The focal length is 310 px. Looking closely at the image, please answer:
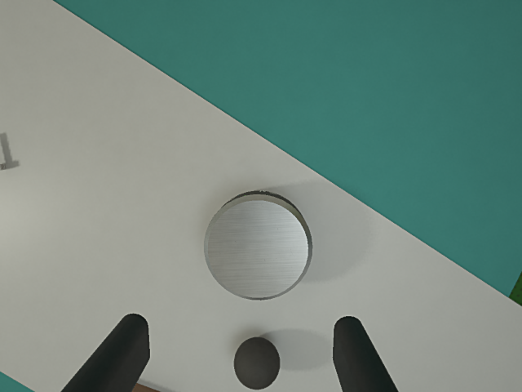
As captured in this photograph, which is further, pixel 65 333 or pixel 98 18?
pixel 65 333

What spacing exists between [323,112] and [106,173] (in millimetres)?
193

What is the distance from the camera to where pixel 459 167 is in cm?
25.8

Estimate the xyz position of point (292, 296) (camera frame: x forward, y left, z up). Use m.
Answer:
(0.276, -0.027, -0.090)

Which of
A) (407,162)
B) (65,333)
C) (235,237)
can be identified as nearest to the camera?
(235,237)

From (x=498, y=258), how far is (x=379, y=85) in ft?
0.598

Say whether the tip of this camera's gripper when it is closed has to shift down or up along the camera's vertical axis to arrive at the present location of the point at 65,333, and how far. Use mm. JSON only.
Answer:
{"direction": "down", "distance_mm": 69}

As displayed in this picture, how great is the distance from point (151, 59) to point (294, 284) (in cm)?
21.7

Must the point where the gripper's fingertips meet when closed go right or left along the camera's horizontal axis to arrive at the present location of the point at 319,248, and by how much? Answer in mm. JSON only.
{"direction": "right", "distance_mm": 59}

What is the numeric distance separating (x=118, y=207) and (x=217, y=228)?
100 mm

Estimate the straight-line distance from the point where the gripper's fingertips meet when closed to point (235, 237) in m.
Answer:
0.113

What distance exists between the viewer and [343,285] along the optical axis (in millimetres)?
273

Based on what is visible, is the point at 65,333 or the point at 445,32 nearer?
the point at 445,32

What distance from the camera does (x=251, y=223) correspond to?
233 mm

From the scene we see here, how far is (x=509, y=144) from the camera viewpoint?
25.5cm

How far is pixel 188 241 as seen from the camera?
0.272 meters

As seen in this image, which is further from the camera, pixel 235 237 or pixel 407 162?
pixel 407 162

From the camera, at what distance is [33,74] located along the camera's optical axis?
0.258 metres

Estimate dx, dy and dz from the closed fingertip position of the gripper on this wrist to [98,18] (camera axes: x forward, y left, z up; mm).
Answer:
(127, 125, 204)

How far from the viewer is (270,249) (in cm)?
23.5

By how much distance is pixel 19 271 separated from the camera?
280 millimetres

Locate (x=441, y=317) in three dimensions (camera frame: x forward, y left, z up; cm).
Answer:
(27.4, -16.1, -10.8)

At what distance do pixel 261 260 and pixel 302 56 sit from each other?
6.60 inches

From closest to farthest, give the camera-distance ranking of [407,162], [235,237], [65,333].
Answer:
1. [235,237]
2. [407,162]
3. [65,333]

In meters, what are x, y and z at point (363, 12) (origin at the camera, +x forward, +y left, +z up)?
(0.245, -0.082, 0.146)

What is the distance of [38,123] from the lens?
0.263 meters

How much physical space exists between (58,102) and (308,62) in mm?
213
